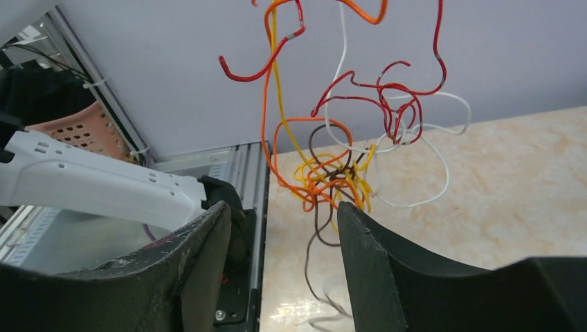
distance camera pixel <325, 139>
Relative to the camera, pixel <325, 139> sits at a depth of 27.1 inches.
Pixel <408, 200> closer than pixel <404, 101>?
yep
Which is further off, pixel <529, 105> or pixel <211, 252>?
Checking pixel <529, 105> against pixel <211, 252>, the farther from the camera turns out to be pixel <529, 105>.
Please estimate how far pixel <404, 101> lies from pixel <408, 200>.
Pixel <404, 101> and pixel <408, 200> sit about 9.5 inches from each other.
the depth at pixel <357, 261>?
The range from the camera to pixel <357, 261> is 4.3 inches.
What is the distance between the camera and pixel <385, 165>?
The distance between the lens and pixel <385, 165> is 22.8 inches.
